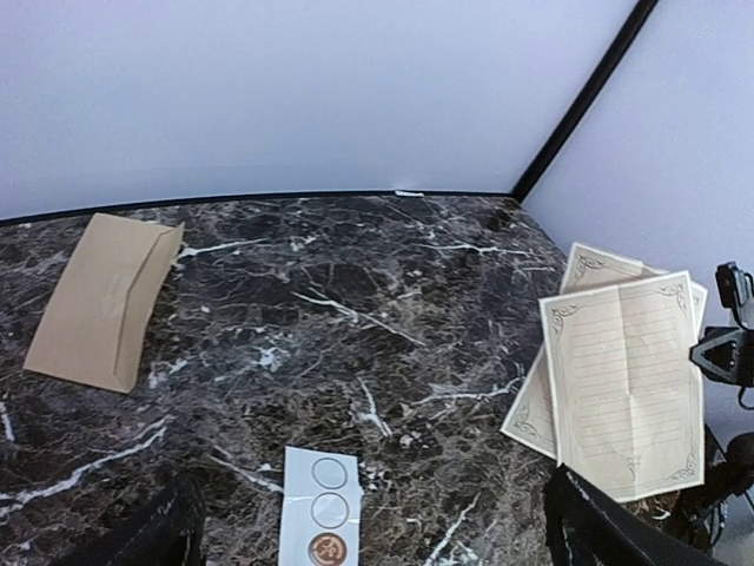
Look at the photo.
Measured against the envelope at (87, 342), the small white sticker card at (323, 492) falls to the right in the image.
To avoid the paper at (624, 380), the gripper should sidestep left.
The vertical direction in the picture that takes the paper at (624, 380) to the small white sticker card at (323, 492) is down.
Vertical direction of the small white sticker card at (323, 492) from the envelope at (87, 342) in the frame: down
